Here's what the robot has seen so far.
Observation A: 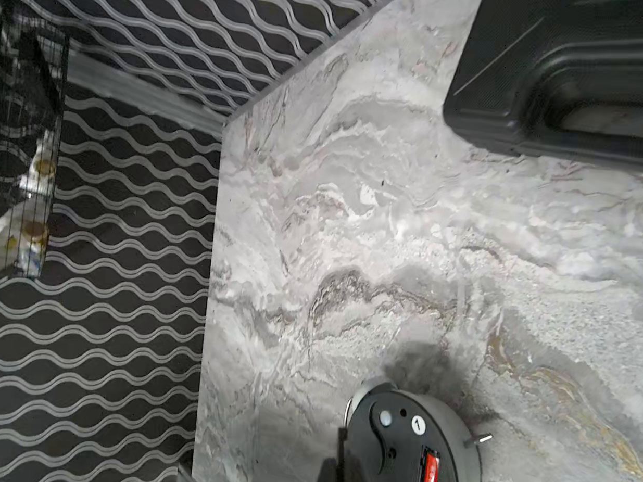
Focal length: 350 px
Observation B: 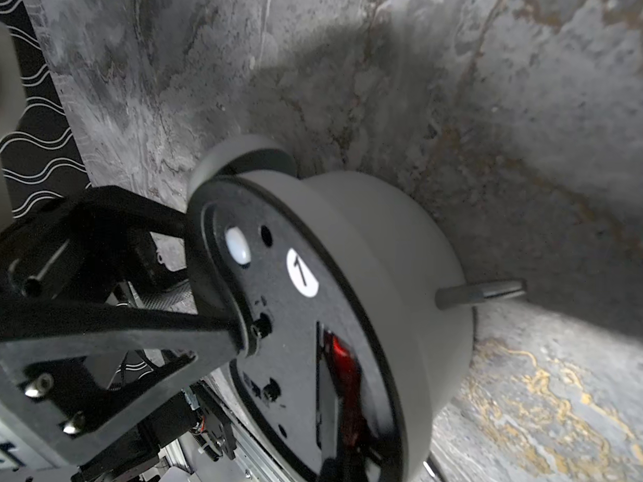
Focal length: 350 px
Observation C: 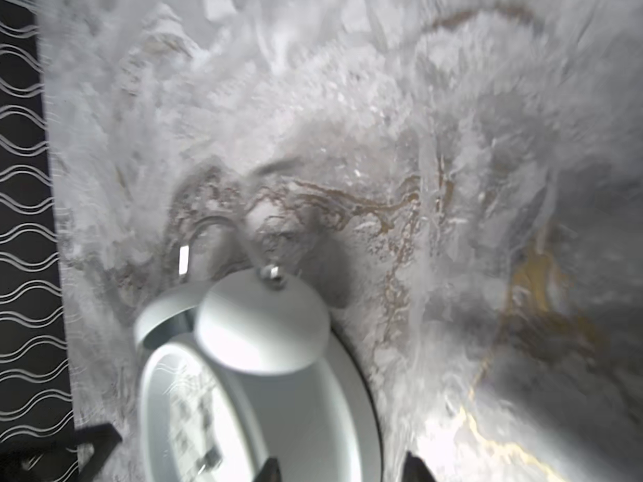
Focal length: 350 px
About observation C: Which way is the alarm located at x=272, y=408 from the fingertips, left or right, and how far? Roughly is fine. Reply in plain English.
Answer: The side offset from the fingertips to the alarm located at x=272, y=408 works out to 1 inch to the left.
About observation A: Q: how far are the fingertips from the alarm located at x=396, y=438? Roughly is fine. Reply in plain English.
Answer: The distance separating the alarm located at x=396, y=438 from the fingertips is 9 inches.
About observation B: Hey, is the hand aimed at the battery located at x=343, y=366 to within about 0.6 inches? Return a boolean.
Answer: false
